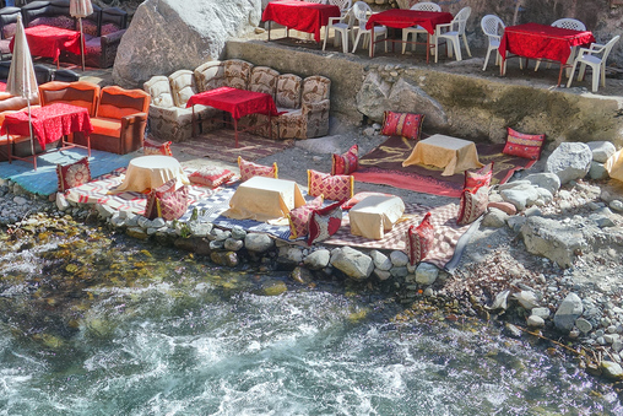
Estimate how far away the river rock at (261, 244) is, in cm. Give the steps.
Endpoints: (243, 242), (274, 242)
Real span ≈ 36.7 cm
Apparent span = 274 - 243 = 31 px
Focal length ≈ 920 px
Distance from the camera = focal length * real span / apparent span = 920 * 36.7 / 31 = 1089.2 cm
